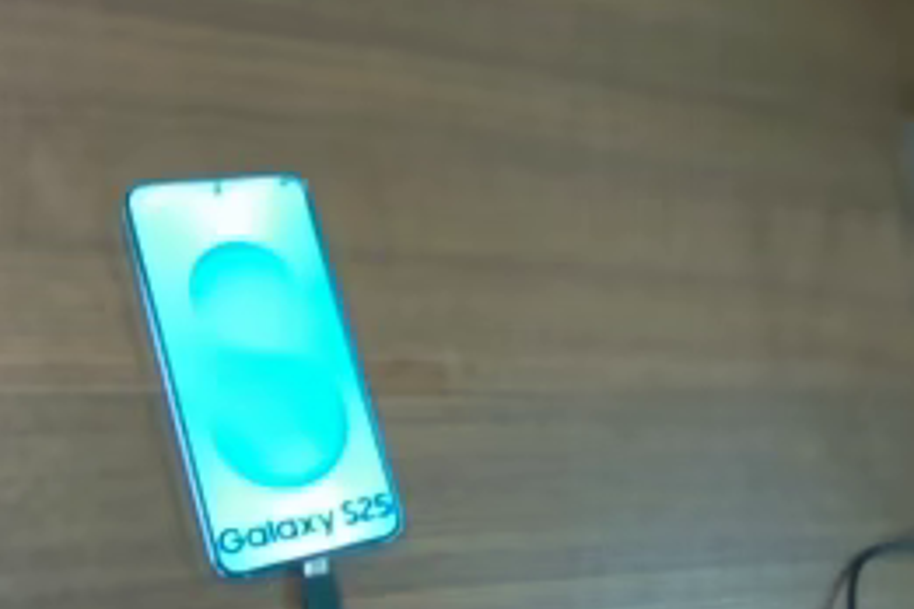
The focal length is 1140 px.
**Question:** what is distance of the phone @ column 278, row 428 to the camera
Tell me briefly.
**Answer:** Somewhere near 39.9 cm.

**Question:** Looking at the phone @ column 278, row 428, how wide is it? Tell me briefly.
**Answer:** It measures about 6.8 cm.

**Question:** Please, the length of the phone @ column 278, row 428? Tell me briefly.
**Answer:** About 14.4 cm, I think.

